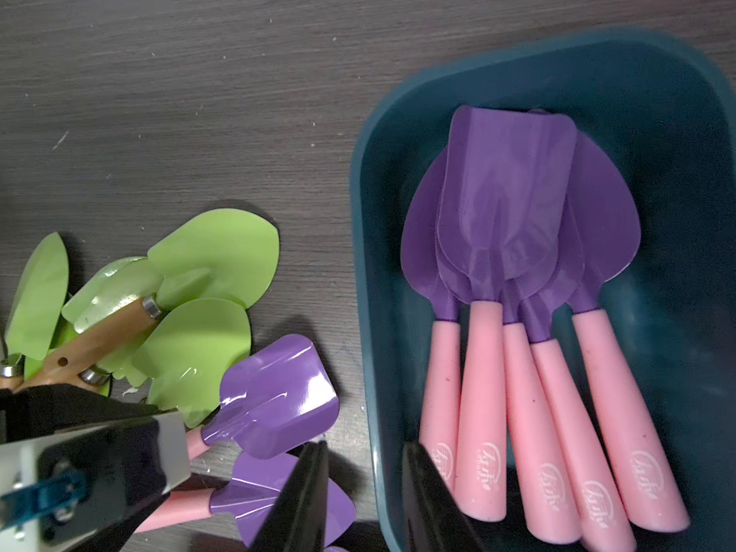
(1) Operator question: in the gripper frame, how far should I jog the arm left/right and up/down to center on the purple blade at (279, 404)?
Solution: left: 6.5 cm; down: 9.1 cm
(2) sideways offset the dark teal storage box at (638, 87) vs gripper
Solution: right: 12.0 cm
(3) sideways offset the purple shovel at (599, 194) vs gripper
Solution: right: 12.1 cm
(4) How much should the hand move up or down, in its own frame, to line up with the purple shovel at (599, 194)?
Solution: up: 4.5 cm
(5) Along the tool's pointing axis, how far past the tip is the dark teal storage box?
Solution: 10.6 cm
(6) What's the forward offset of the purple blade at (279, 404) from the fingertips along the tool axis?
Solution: 10.3 cm
